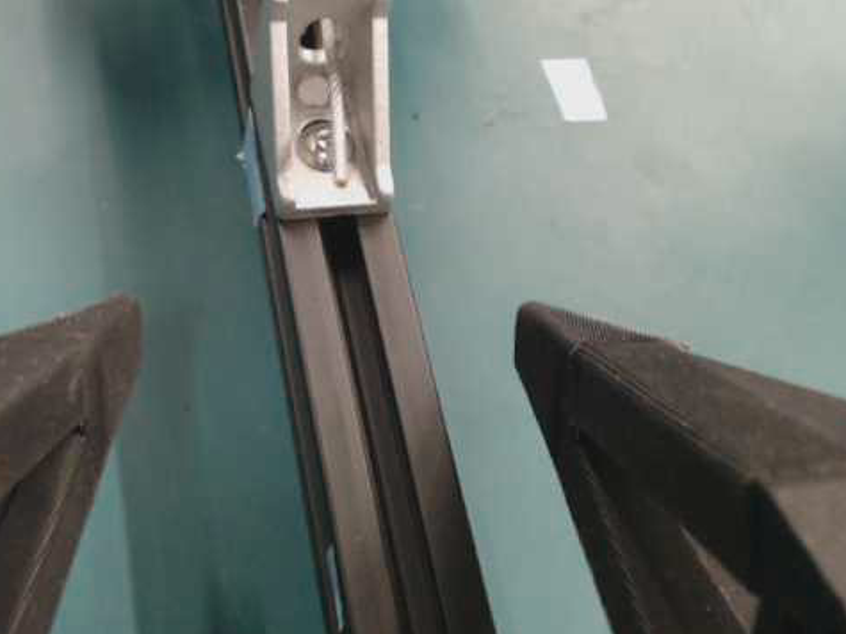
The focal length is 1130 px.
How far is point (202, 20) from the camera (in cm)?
24.6
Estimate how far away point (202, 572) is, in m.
0.183
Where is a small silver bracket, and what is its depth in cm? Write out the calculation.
Location: (319, 79)
Edge pixels: (251, 95), (387, 92)
Apparent size = √((387 − 251)² + (95 − 92)²) = 136 px
Actual size ≈ 2.3 cm
Distance = focal length × actual size ÷ apparent size = 1130 × 2.3 ÷ 136 = 19.1 cm
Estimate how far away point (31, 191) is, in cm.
21.8
